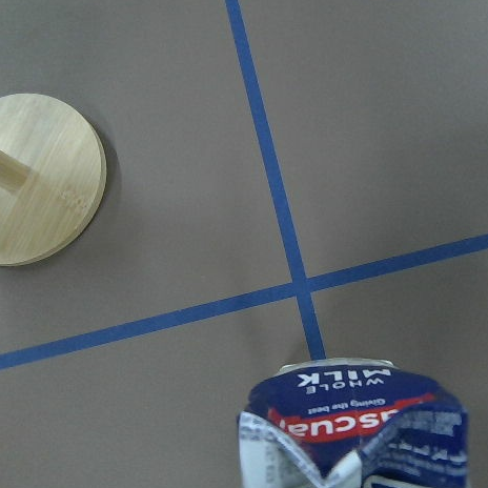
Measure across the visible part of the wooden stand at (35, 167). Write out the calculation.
True size ~ 12.2 cm
Edge pixels: (35, 94), (35, 260)
Apparent size = 260 - 94 = 166 px
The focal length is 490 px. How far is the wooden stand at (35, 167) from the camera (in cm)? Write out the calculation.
Distance from the camera = focal length * true size / apparent size = 490 * 12.2 / 166 = 36.0 cm
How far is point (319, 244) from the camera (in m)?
0.336
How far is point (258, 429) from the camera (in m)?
0.123
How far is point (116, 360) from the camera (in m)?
0.327
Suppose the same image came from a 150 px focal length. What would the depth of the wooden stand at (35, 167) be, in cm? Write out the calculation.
Distance from the camera = focal length * true size / apparent size = 150 * 12.2 / 166 = 11.0 cm
